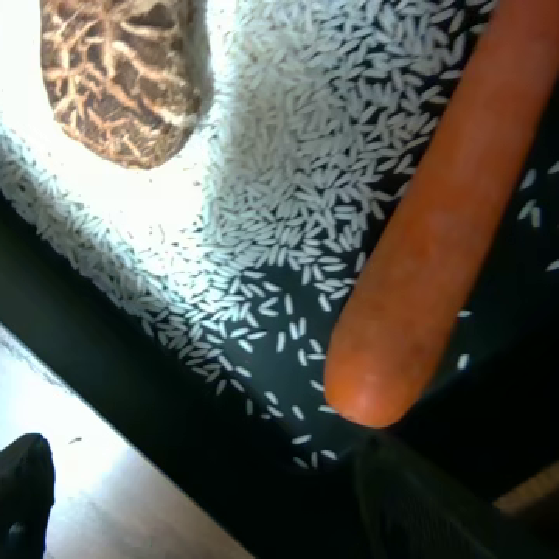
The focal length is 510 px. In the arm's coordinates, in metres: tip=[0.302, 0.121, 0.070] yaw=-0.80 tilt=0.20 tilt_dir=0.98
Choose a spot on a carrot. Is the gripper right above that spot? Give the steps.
Carrot: at (393, 331)
Spot straight below the gripper: (212, 320)
Offset right in the picture ~ 0.051 m
Offset up in the picture ~ 0.008 m, ignoring height (the point only appears below the landing spot because of the viewpoint)
Picture right, in the arm's axes = (cos(yaw), sin(yaw)) = (cos(-0.80), sin(-0.80)) = (0.697, -0.717)
Picture up, in the arm's axes = (-sin(yaw), cos(yaw)) = (0.717, 0.697)
Move = offset right * picture right + offset up * picture up = 0.051 * (0.697, -0.717) + 0.008 * (0.717, 0.697) = (0.041, -0.031) m
New position = tip + move = (0.302, 0.121) + (0.041, -0.031) = (0.343, 0.090) m
Length of the move = sqrt(0.041**2 + (-0.031)**2) = 0.051 m
Lined up (within 0.02 m)? 0.051 >= 0.02, so no
